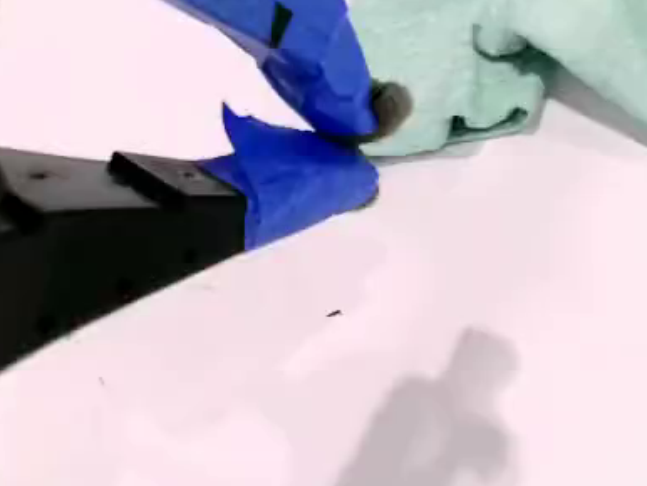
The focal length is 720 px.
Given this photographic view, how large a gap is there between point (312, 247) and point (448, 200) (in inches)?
1.88

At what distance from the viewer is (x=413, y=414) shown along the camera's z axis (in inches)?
7.12

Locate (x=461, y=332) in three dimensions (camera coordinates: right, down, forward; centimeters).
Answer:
(3.5, 2.5, 18.1)

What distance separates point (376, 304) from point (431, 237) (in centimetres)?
2.6

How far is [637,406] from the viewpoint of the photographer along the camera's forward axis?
0.488ft

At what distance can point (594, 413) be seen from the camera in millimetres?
154

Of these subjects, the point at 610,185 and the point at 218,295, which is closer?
the point at 610,185

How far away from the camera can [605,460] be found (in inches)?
5.90

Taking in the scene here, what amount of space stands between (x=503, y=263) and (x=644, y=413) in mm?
52

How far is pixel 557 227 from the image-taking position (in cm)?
17.6

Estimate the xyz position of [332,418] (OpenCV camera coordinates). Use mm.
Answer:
(3, 50, 195)

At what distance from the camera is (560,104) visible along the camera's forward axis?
0.189 metres

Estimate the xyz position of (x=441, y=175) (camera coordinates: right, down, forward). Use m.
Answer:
(0.034, -0.022, 0.205)

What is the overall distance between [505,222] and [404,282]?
1.33 inches

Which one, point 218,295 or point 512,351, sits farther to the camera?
point 218,295

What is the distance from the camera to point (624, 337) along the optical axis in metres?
0.155

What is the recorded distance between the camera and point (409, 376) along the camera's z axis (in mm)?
185

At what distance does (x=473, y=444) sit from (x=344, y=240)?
0.077 m

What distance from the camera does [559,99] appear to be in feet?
0.624

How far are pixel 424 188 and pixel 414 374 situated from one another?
5.9cm

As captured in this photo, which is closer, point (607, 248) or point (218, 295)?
point (607, 248)
